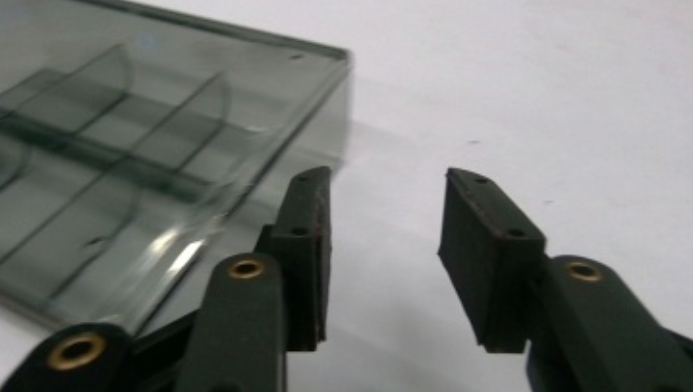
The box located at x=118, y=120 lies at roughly 20.0 centimeters from the camera.
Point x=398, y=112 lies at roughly 20.8 centimeters from the camera.
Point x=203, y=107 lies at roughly 20.4 centimeters from the camera.
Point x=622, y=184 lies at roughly 17.6 centimeters from the camera.
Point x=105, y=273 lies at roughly 14.5 centimeters from the camera.
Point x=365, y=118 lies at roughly 20.4 centimeters from the camera.
